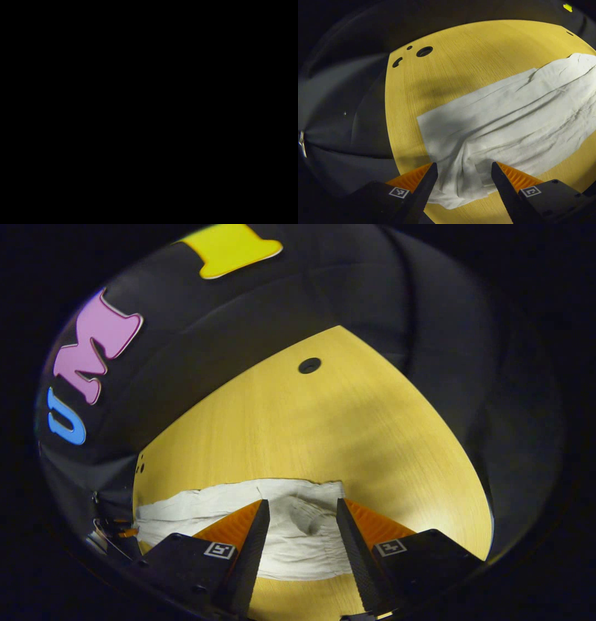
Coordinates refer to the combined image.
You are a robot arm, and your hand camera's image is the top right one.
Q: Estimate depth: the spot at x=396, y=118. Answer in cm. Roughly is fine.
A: 25 centimetres
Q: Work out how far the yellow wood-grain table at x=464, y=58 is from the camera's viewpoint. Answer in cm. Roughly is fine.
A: 26 centimetres
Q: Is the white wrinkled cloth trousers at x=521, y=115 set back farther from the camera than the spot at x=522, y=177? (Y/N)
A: Y
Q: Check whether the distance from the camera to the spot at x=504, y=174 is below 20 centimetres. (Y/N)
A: Y
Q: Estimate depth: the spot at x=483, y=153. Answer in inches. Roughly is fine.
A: 6 inches
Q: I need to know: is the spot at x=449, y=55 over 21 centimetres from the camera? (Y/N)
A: Y
